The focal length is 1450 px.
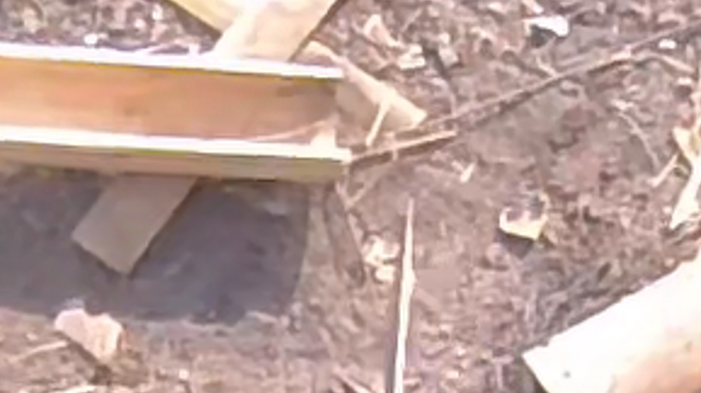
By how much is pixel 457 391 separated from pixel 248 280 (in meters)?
0.129

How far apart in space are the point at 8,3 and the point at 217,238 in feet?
0.611

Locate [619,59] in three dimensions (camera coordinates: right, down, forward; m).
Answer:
(0.165, -0.084, 0.889)

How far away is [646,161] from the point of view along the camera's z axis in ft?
2.824

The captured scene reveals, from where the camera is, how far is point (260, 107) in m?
0.811

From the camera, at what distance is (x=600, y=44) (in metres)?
0.891

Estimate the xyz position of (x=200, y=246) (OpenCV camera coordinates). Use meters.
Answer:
(-0.084, 0.028, 0.804)

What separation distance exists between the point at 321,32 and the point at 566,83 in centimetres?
15.3

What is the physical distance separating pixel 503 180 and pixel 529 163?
0.020 meters

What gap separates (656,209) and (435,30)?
0.559 feet

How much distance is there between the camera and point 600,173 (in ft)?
2.804

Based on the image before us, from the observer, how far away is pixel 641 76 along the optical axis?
885mm

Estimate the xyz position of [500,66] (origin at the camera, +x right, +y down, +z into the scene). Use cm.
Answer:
(9.1, -7.9, 87.8)

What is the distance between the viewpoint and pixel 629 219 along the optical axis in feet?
2.763

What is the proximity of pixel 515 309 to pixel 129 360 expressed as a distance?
0.705 feet

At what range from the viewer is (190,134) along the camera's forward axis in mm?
786

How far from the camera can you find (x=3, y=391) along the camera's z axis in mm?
756

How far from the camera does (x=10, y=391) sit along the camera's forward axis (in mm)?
755
